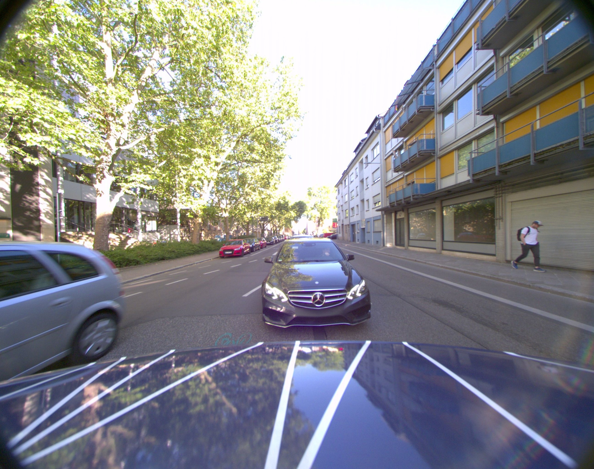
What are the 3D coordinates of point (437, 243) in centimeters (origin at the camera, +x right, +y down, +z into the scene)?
(879, 43, 1316)

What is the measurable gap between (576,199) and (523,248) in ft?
6.46

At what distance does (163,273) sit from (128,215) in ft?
91.2

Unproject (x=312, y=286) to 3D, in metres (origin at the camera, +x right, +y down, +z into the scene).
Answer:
(0.22, 0.80, 3.34)

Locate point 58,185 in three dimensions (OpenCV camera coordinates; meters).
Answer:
(-17.72, -3.77, 15.41)

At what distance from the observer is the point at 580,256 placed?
6561mm

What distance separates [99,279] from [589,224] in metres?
12.1

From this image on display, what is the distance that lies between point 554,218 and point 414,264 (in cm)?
534

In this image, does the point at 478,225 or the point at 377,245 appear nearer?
the point at 478,225

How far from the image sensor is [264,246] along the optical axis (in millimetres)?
27086

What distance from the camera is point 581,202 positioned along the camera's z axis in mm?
6463

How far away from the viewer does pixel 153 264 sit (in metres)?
12.3

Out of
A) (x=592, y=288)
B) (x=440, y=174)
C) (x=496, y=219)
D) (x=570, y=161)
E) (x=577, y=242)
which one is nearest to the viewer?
(x=592, y=288)

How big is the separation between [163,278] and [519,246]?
46.4 feet

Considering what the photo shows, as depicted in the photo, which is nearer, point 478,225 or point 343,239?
point 478,225

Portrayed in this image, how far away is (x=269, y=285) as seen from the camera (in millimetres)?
3509

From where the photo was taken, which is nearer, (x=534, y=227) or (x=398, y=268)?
(x=534, y=227)

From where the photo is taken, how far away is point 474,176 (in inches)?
339

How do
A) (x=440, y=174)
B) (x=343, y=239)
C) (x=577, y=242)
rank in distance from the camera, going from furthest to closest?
(x=343, y=239) > (x=440, y=174) > (x=577, y=242)

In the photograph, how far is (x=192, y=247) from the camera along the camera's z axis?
690 inches

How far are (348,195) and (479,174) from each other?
1162 inches

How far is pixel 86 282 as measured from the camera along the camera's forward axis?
2.77m

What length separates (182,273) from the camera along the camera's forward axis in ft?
34.9
